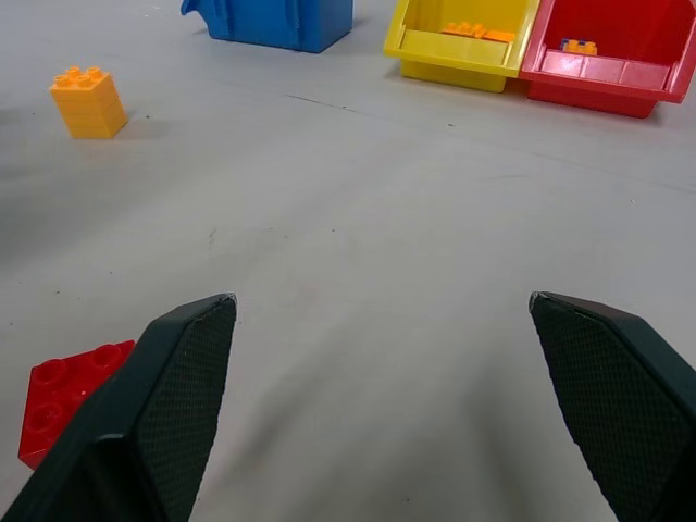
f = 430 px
When the surface at [687, 389] and the red cube seen at [67, 396] are compared by distance to the camera, the closer is the surface at [687, 389].
Along the camera's viewing axis, the surface at [612, 313] is 3.1 inches out.
The z-distance from the camera to the surface at [431, 429] is 5.6 inches.
